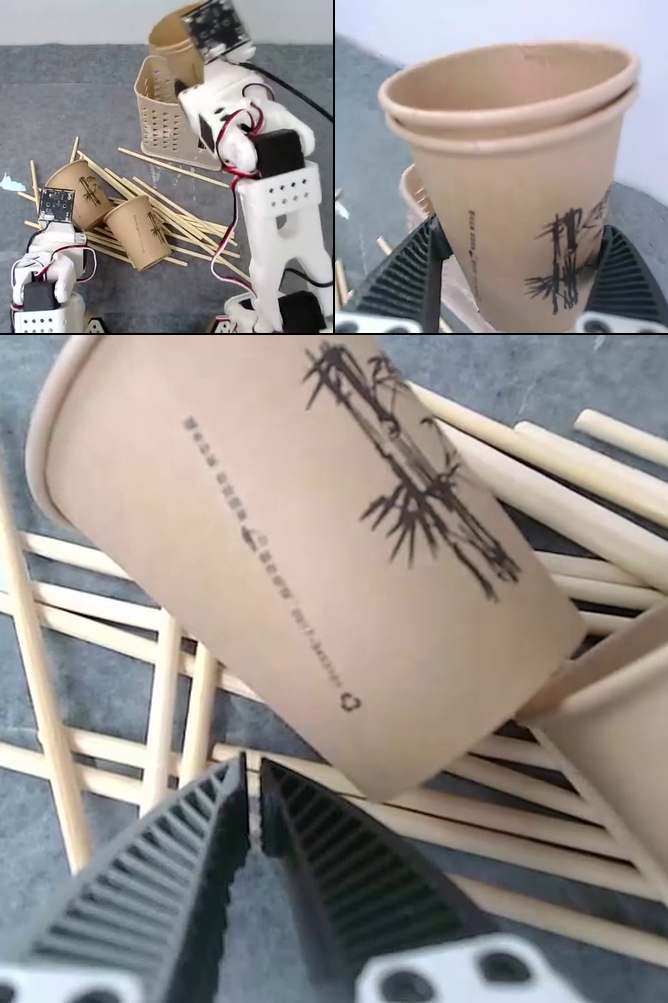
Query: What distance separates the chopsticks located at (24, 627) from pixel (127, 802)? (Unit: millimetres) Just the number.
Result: 45
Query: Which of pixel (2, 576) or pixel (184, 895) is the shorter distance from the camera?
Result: pixel (184, 895)
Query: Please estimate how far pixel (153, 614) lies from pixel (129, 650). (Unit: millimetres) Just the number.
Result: 10
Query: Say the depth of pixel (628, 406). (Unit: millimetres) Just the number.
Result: 145
